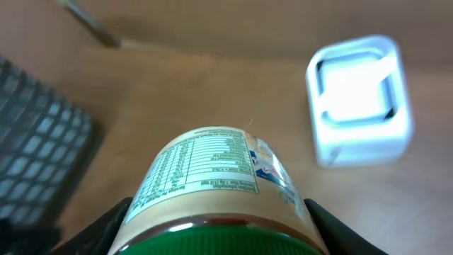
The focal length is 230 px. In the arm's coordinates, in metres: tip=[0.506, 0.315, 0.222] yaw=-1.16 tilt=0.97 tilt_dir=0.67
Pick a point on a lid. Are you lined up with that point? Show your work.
Lid: pixel (211, 240)
Spot straight below the gripper: (224, 210)
Offset right in the picture ≈ 0.011 m, ignoring height (the point only appears left of the landing spot because of the viewpoint)
Offset up in the picture ≈ -0.013 m
Picture right, in the arm's axes = (cos(yaw), sin(yaw)) = (cos(-1.16), sin(-1.16)) = (0.399, -0.917)
Picture up, in the arm's axes = (-sin(yaw), cos(yaw)) = (0.917, 0.399)
Move = offset right · picture right + offset up · picture up = 0.011 · (0.399, -0.917) + (-0.013) · (0.917, 0.399) = (-0.008, -0.015) m
Target = tip + move = (0.506, 0.315) + (-0.008, -0.015) = (0.498, 0.300) m
Distance to move = √((-0.008)² + (-0.015)²) = 0.017 m
Lined up (within 0.02 m)? 0.017 < 0.02, so yes
